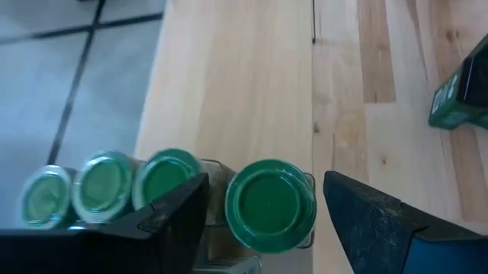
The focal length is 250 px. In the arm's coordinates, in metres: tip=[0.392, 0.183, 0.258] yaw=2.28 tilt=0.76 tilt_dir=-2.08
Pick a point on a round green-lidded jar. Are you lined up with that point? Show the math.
Round green-lidded jar: at (270, 203)
Spot straight below the gripper: (271, 184)
Gap right in the picture ≈ -0.001 m
Gap up in the picture ≈ -0.009 m
Picture right, in the arm's axes = (cos(yaw), sin(yaw)) = (cos(2.28), sin(2.28)) = (-0.651, 0.759)
Picture up, in the arm's axes = (-sin(yaw), cos(yaw)) = (-0.759, -0.651)
Move = gap right × picture right + gap up × picture up = -0.001 × (-0.651, 0.759) + (-0.009) × (-0.759, -0.651) = (0.007, 0.005) m
Target = tip + move = (0.392, 0.183) + (0.007, 0.005) = (0.399, 0.188) m
Distance to move = √(0.007² + 0.005²) = 0.009 m
Lined up (within 0.02 m)? 0.009 < 0.02, so yes
